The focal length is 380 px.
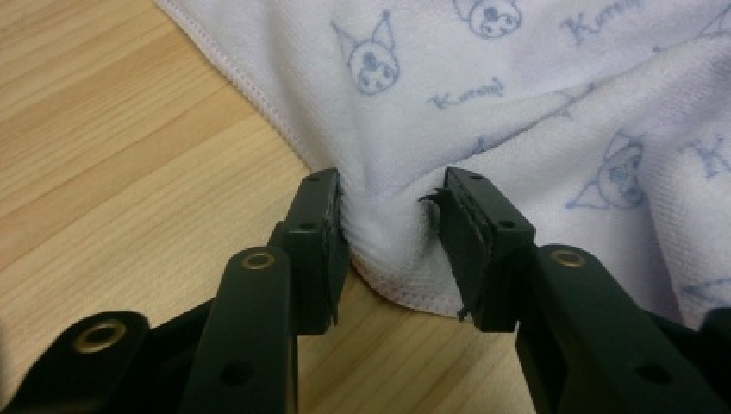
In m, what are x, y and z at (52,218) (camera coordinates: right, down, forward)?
(-0.095, 0.003, 0.112)

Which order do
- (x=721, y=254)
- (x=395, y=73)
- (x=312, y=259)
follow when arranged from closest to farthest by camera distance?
(x=312, y=259), (x=721, y=254), (x=395, y=73)

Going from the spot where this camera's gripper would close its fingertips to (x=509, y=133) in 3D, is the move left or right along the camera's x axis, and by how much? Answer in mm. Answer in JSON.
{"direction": "right", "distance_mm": 35}

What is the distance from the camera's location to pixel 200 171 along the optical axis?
0.12 m

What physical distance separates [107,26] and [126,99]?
0.03m

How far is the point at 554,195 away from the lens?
108mm

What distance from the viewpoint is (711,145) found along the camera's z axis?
108 mm

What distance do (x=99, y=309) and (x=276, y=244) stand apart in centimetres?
6.4

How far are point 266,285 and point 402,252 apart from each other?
1.66 inches

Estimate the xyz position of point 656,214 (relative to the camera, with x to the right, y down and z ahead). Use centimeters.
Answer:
(8.1, 0.2, 10.4)

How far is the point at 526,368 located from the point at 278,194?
0.268ft

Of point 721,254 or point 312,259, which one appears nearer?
point 312,259

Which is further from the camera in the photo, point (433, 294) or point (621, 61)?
point (621, 61)

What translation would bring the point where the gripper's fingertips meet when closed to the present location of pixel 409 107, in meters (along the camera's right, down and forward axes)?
(0.004, -0.034, 0.008)

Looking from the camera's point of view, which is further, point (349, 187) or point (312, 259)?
point (349, 187)

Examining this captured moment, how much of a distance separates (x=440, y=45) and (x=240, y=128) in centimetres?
7.4

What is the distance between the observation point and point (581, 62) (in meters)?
0.13

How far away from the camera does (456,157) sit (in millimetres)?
114

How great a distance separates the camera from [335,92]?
11.3 cm

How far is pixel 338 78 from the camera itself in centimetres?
11.7

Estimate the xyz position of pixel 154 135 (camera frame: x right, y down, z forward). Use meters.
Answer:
(-0.070, -0.024, 0.123)

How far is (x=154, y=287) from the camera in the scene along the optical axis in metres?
0.11

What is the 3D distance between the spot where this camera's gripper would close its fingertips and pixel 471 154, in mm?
29

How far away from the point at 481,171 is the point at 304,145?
0.05m

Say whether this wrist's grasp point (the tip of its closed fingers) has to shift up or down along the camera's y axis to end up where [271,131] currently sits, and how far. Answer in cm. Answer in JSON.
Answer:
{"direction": "up", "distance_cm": 2.7}

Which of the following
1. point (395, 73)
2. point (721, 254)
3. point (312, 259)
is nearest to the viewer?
point (312, 259)

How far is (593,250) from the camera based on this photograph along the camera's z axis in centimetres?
10.4
